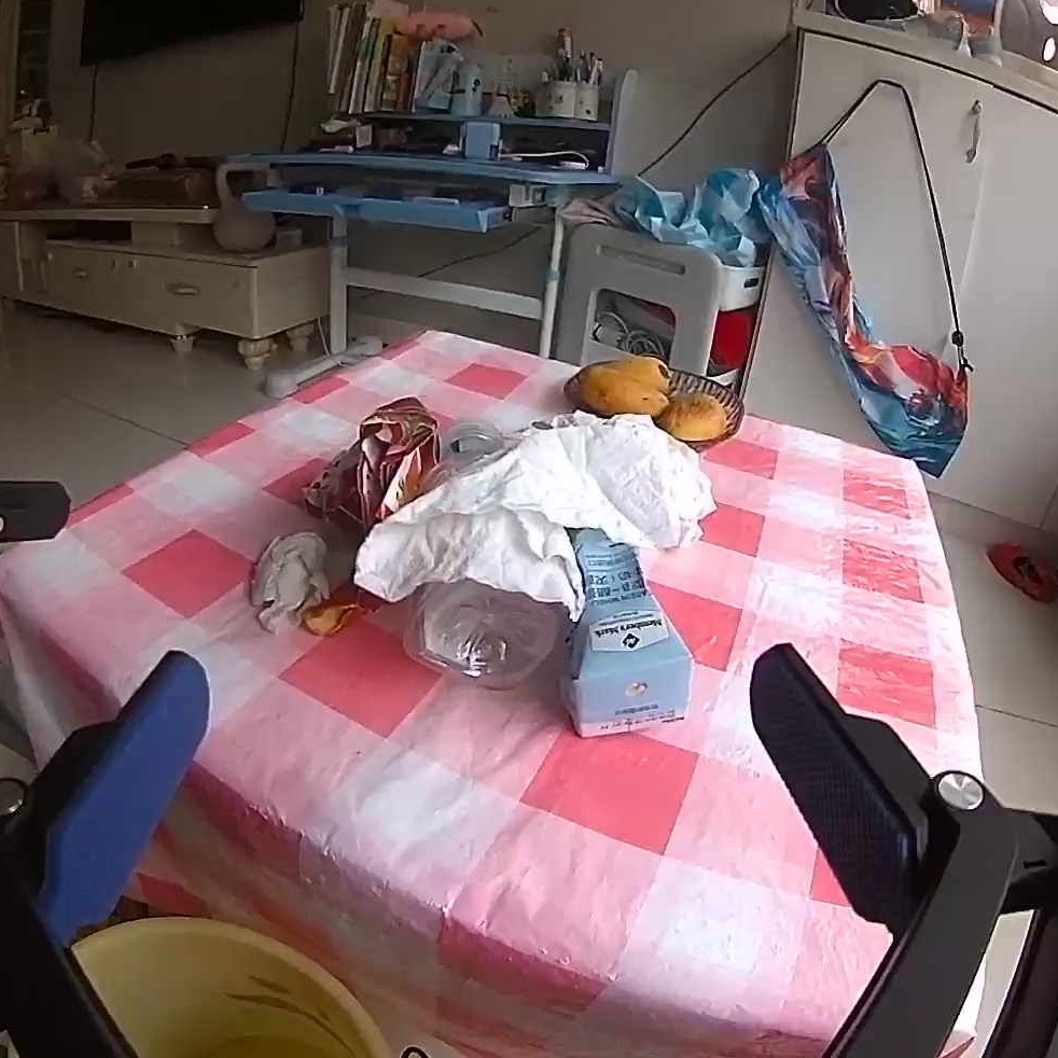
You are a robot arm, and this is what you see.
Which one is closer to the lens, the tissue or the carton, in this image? The carton, I think.
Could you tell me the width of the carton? 41 millimeters or so.
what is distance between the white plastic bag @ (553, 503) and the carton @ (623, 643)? Close to 66 millimeters.
